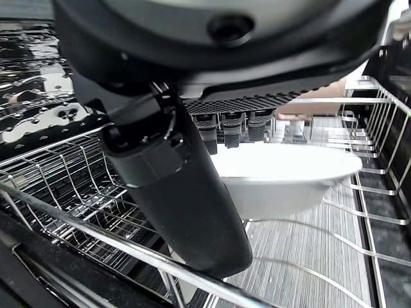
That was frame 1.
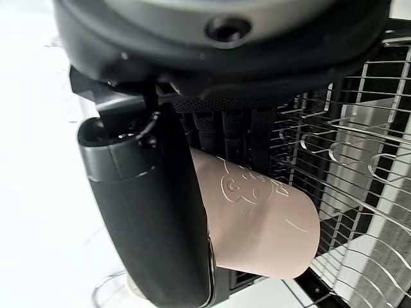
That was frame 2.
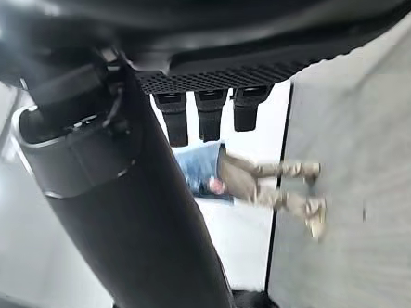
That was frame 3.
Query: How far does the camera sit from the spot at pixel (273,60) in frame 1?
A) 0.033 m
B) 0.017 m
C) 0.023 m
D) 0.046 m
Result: D) 0.046 m
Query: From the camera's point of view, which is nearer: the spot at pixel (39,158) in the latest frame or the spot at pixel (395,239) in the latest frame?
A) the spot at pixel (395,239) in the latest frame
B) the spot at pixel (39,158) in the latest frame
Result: B) the spot at pixel (39,158) in the latest frame
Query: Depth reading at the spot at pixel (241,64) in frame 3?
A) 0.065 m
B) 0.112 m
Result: A) 0.065 m
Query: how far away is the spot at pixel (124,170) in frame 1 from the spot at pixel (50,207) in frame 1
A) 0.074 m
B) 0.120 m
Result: B) 0.120 m
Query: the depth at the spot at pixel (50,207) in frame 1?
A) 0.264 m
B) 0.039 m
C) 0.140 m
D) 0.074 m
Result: C) 0.140 m
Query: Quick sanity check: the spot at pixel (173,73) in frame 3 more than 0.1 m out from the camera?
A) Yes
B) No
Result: B) No
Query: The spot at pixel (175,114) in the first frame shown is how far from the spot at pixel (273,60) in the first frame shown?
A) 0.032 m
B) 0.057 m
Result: A) 0.032 m
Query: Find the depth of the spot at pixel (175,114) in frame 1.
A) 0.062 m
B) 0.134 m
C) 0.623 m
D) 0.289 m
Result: A) 0.062 m
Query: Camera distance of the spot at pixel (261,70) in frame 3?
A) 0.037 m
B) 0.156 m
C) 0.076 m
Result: C) 0.076 m
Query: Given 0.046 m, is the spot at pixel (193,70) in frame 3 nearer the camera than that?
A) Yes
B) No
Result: B) No
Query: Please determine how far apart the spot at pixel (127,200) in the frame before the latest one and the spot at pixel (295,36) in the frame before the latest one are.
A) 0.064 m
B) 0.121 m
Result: A) 0.064 m
